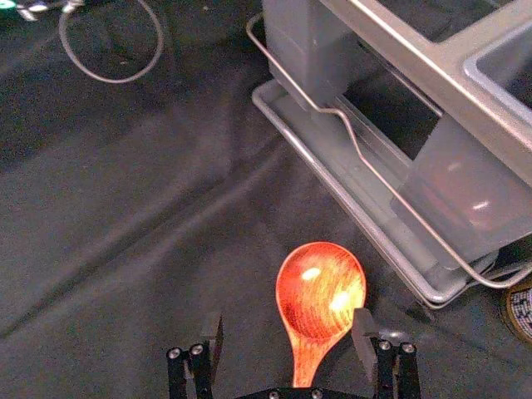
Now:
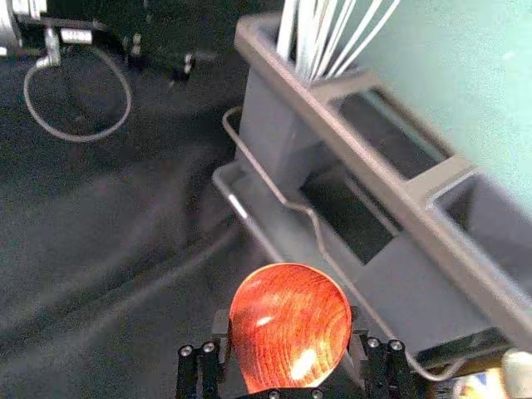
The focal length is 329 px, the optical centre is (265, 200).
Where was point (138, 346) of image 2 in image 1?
[197, 265]
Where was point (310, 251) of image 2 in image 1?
[362, 163]
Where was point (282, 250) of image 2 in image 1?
[326, 165]
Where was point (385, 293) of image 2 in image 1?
[434, 193]
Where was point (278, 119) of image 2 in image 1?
[295, 12]
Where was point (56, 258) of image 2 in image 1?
[121, 195]
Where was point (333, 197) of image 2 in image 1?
[391, 101]
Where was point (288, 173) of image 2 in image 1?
[324, 77]
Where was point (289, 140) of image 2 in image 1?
[312, 36]
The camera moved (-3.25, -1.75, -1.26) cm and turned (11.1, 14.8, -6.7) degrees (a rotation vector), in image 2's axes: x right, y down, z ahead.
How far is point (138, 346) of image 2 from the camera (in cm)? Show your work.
In image 1: (197, 265)
Lens distortion: small
Corrected for the turn = (197, 265) rotated by (-11.1, -14.8, 6.7) degrees = (81, 330)
Shift in x = 81 − 138 = -57 px
Pixels from centre = 81 − 265 = -184 px
Depth = (focal length × move right − pixels from centre × move ahead) ÷ shift = (329 × (-3.25) − (-184) × (-1.26)) ÷ (-57) = (-1069.25 − 231.84) ÷ (-57) = -1301.09 ÷ (-57) = 22.8 cm
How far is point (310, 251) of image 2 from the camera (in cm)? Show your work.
In image 1: (362, 163)
Lens distortion: small
Corrected for the turn = (362, 163) rotated by (-11.1, -14.8, 6.7) degrees = (274, 234)
Shift in x = 274 − 310 = -36 px
Pixels from centre = 274 − 265 = 9 px
Depth = (focal length × move right − pixels from centre × move ahead) ÷ shift = (329 × (-3.25) − 9 × (-1.26)) ÷ (-36) = (-1069.25 − (-11.34)) ÷ (-36) = -1057.91 ÷ (-36) = 29.4 cm
